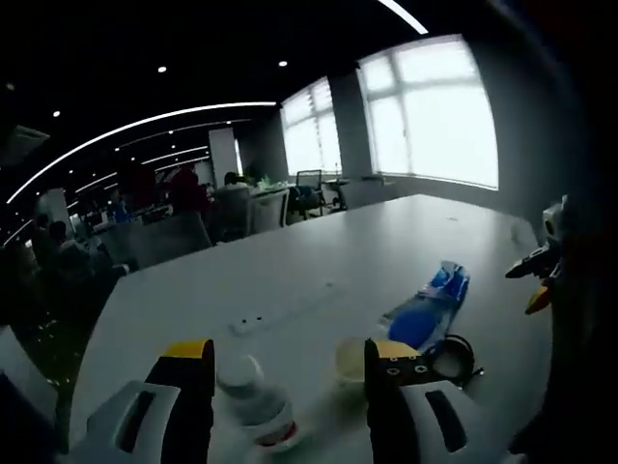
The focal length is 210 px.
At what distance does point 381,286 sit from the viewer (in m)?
0.463

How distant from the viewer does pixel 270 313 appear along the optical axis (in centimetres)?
44.3

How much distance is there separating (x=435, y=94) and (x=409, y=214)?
203.5 cm

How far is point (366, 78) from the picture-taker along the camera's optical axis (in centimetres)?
225.1

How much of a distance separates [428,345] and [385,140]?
298.4cm

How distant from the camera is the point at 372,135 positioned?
2663 millimetres

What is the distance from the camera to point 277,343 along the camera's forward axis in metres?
0.358

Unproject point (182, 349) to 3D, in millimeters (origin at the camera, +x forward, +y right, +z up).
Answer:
(81, -59, -52)

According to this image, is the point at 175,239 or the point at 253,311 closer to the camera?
the point at 253,311

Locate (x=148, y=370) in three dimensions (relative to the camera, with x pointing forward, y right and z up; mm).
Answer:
(284, -325, -269)

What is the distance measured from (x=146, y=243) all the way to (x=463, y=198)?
292.1 cm

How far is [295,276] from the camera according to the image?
577 mm

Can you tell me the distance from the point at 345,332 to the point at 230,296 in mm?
327

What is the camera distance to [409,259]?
549 mm

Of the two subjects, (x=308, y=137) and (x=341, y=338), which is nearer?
(x=341, y=338)

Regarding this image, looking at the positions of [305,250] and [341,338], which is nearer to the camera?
[341,338]

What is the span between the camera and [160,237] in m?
1.010
